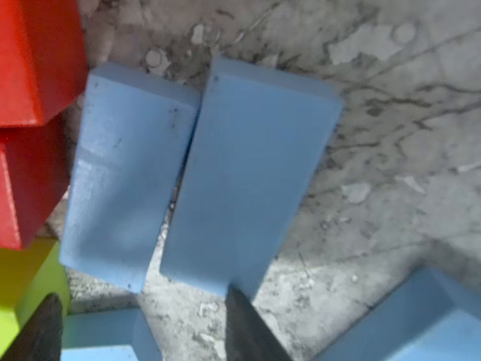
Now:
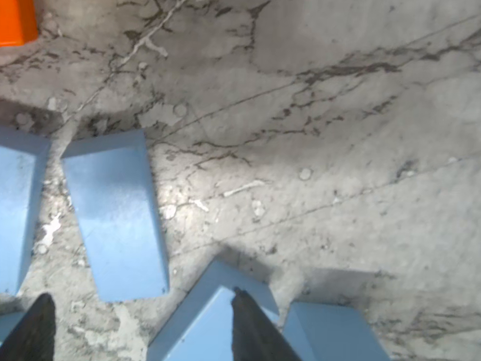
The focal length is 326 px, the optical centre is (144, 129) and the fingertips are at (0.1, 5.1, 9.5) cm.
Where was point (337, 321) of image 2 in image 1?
out of view
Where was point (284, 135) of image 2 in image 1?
out of view
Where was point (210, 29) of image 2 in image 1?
out of view
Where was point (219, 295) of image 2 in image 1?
[450, 321]
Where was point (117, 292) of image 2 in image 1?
[262, 297]
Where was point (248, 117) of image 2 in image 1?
out of view
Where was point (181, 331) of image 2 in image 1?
out of view
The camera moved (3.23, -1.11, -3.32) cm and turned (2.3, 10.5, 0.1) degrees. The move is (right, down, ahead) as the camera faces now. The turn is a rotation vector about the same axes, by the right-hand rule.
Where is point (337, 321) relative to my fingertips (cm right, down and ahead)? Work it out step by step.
In image 1: out of view, so can't triangulate
Estimated depth ≈ 13.7 cm
Right of the camera ≈ 8.2 cm
Down from the camera ≈ 7.6 cm
Offset = (right, down, depth) - fingertips = (8.2, 7.6, 13.7) - (0.1, 5.1, 9.5) = (8.1, 2.5, 4.2) cm
Between the fingers? no
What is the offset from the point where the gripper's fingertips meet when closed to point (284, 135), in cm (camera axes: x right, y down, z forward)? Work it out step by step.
In image 1: out of view, so can't triangulate
Estimated depth ≈ 12.1 cm
Right of the camera = (x - centre x) × depth / focal length = (284 - 144) × 12.1 / 326 = 5.2 cm
Down from the camera = (y - centre y) × depth / focal length = (135 - 129) × 12.1 / 326 = 0.2 cm
Offset = (right, down, depth) - fingertips = (5.2, 0.2, 12.1) - (0.1, 5.1, 9.5) = (5.1, -4.9, 2.6) cm
Between the fingers? no
